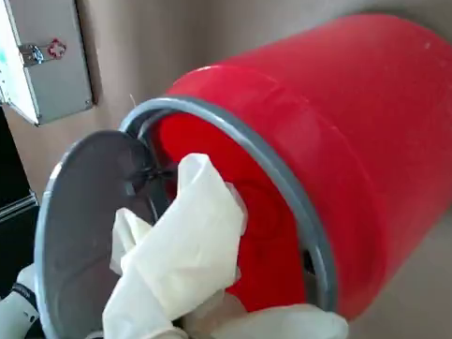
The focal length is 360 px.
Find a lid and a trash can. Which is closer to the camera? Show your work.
Lid: pixel (96, 179), depth ~ 19.4 cm
Trash can: pixel (342, 126), depth ~ 16.7 cm
Depths: 16.7 < 19.4
Closer to the camera: trash can
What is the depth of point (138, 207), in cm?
23.6
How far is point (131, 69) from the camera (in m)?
0.566
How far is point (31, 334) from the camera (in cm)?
81.1
